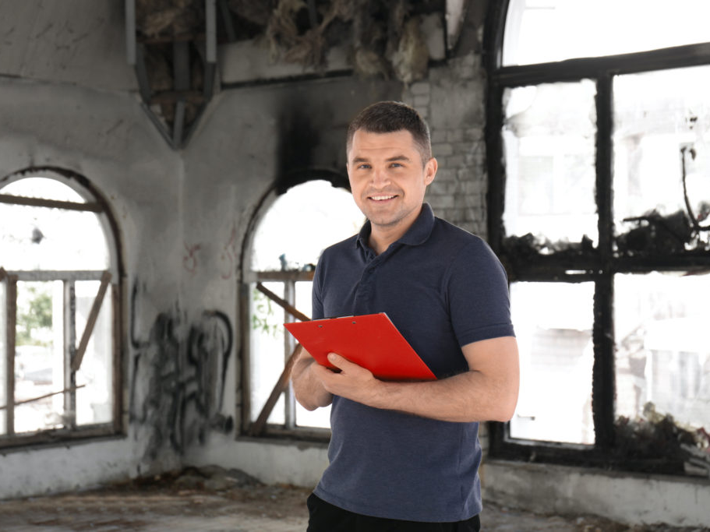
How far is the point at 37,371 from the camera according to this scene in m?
6.96

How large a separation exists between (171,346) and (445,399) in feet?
19.7

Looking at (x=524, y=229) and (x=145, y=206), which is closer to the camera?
(x=524, y=229)

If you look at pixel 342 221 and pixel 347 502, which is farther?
pixel 342 221

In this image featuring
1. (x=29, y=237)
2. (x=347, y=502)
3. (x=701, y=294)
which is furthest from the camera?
(x=29, y=237)

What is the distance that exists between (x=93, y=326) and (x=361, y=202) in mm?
5568

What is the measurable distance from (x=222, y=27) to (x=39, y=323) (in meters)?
2.91

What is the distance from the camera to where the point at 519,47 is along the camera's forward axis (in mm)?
6382

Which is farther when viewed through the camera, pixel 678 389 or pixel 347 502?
pixel 678 389

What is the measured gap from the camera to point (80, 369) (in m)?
7.22

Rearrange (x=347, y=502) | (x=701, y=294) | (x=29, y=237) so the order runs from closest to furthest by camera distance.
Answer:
(x=347, y=502)
(x=701, y=294)
(x=29, y=237)

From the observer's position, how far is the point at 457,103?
21.1ft

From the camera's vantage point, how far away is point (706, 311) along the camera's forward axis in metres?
5.79

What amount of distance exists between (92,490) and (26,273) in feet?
6.06

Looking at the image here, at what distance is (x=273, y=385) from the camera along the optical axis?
7484 mm

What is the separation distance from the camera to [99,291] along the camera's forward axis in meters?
7.29

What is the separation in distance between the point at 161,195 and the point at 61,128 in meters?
1.05

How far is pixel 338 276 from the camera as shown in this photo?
2281 millimetres

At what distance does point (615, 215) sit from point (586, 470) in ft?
5.88

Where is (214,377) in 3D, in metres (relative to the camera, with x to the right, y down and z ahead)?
(-1.22, 0.97, 7.60)

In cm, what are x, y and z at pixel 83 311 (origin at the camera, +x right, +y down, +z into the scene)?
(-226, 38, 725)

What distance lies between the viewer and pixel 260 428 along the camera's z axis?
750 centimetres

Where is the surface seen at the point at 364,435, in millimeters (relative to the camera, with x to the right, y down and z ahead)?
(22, 404, 2086)
